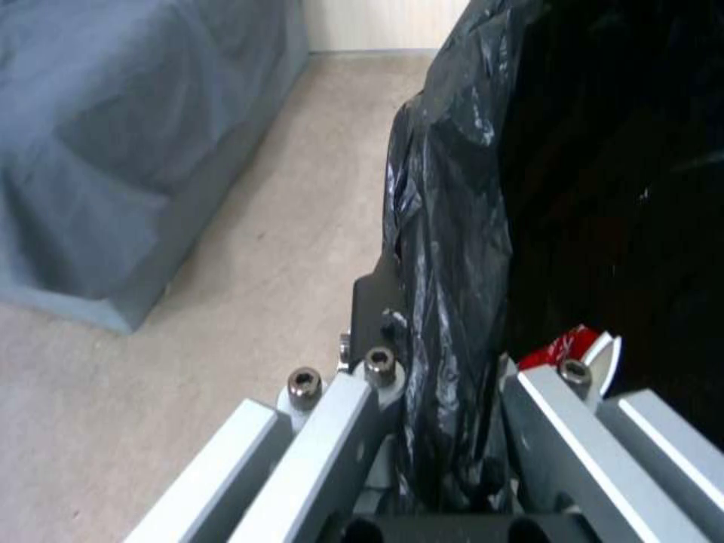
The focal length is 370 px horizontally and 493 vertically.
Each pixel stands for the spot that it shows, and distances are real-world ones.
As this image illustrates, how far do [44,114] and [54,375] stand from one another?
1.106ft

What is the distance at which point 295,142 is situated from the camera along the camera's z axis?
839 mm

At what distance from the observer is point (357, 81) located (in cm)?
93.7

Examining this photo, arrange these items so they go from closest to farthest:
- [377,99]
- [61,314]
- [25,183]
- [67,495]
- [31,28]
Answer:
1. [25,183]
2. [67,495]
3. [31,28]
4. [61,314]
5. [377,99]

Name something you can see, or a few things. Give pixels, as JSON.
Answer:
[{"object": "liner", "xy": [452, 265]}]

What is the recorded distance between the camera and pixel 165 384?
54.8 cm

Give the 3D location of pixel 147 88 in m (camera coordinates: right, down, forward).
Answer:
(-0.295, -0.194, 0.507)

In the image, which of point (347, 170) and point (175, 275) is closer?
point (175, 275)

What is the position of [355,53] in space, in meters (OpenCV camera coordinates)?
(-0.018, -0.458, 1.018)

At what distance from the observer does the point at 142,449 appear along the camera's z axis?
49.8 cm

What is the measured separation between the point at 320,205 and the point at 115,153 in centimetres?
33.5

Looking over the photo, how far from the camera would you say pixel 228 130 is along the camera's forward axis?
66.2 centimetres

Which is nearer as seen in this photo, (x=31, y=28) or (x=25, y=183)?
(x=25, y=183)

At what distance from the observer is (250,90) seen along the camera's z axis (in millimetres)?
719

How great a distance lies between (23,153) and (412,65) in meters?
0.79

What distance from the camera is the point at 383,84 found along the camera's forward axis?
91.1cm

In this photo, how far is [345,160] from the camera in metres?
0.77

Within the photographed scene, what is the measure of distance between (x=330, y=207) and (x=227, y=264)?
7.92 inches
